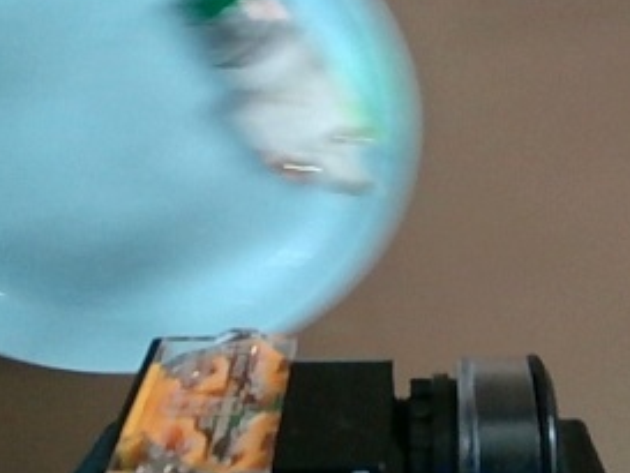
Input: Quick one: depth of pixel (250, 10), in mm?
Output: Somewhere near 256 mm.
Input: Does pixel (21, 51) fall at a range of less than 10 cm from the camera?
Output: No
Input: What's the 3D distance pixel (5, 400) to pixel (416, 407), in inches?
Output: 10.7 in
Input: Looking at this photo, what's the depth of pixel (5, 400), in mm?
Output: It's 370 mm away.
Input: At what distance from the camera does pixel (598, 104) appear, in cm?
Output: Maybe 31.9 cm.
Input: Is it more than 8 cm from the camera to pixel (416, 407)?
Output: Yes
